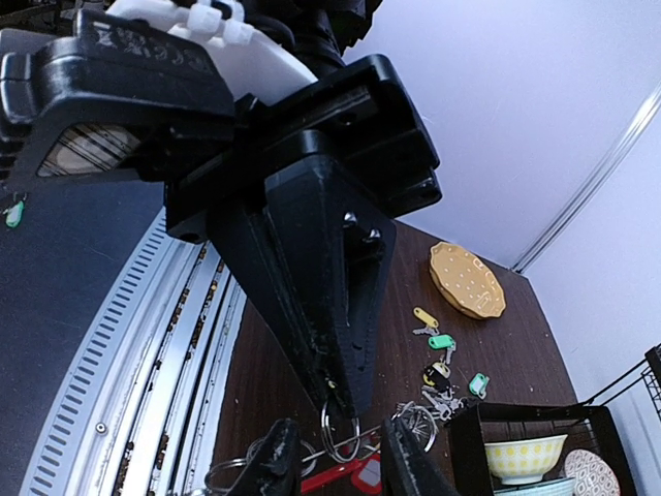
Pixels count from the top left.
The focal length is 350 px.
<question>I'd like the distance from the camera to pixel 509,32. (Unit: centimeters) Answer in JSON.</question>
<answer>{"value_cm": 53.6}</answer>
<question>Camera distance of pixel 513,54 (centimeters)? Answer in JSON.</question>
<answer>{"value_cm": 56.4}</answer>
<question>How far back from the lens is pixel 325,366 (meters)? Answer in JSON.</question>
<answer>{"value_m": 0.099}</answer>
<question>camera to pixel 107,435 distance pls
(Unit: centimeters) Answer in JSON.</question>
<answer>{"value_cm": 23.9}</answer>
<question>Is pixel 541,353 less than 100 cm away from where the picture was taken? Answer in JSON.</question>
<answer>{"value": true}</answer>
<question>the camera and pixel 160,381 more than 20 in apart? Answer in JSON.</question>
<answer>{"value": false}</answer>
